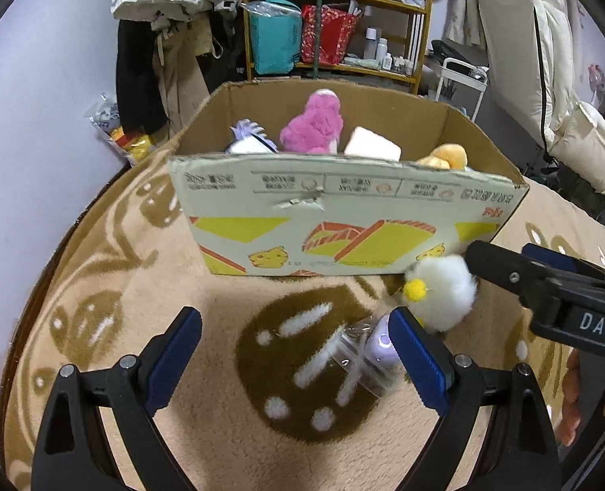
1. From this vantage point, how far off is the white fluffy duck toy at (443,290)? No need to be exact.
152 mm
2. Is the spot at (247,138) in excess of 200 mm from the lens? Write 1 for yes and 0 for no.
0
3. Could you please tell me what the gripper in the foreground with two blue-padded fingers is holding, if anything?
Nothing; it appears empty.
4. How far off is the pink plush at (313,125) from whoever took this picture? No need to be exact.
180 mm
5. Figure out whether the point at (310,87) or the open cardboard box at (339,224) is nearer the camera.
The open cardboard box at (339,224)
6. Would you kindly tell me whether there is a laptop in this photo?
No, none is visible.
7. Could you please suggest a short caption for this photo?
Gripper facing a box of soft toys
